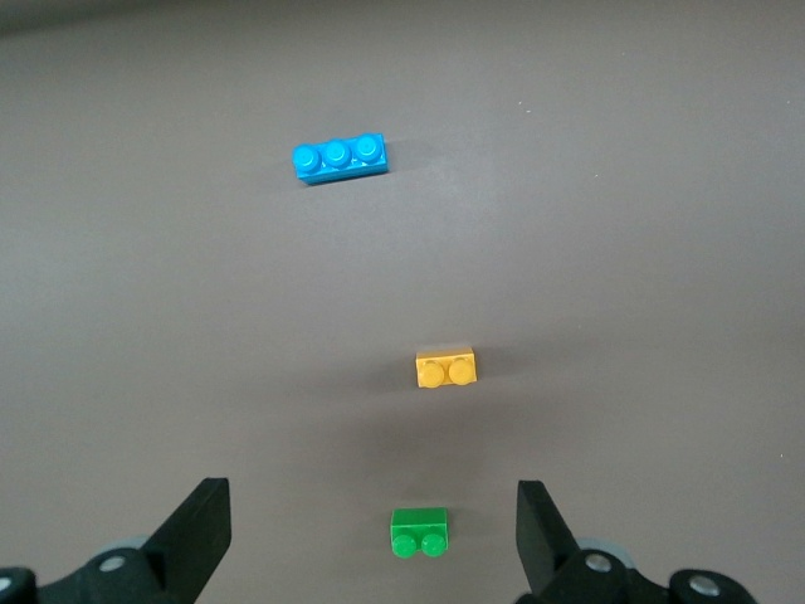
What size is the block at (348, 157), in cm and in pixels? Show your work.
Real span ~ 9.3 cm
Edges: (294, 166), (385, 151)
Span in pixels = sqrt((385 - 294)**2 + (166 - 151)**2) = 92 px
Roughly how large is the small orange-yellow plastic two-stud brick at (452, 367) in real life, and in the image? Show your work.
Real span ~ 6.0 cm
Edges: (417, 371), (474, 365)
Span in pixels = sqrt((474 - 417)**2 + (371 - 365)**2) = 57 px
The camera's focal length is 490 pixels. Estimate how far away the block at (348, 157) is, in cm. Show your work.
Distance from the camera = focal length * real span / span in pixels = 490 * 9.3 / 92 = 49.5 cm
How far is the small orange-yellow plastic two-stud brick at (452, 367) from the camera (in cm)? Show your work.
Distance from the camera = focal length * real span / span in pixels = 490 * 6.0 / 57 = 51.6 cm
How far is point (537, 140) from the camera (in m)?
0.53
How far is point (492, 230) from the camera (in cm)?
54.0
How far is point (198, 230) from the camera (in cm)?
55.2
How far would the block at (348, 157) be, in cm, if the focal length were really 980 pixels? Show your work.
Distance from the camera = focal length * real span / span in pixels = 980 * 9.3 / 92 = 99.1 cm
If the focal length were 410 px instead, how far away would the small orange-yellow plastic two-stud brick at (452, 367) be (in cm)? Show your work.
Distance from the camera = focal length * real span / span in pixels = 410 * 6.0 / 57 = 43.2 cm
